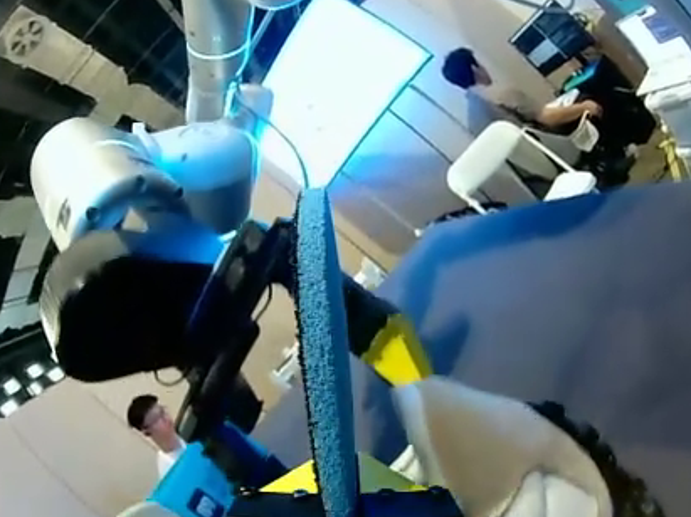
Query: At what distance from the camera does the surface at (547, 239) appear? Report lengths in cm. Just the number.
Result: 34
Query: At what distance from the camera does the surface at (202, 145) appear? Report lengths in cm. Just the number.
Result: 29
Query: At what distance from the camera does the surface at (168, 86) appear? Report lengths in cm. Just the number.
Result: 398
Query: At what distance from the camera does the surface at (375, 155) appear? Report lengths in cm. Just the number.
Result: 208
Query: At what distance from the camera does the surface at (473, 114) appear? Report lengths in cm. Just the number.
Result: 172
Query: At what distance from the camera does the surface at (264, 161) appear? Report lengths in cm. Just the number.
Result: 228
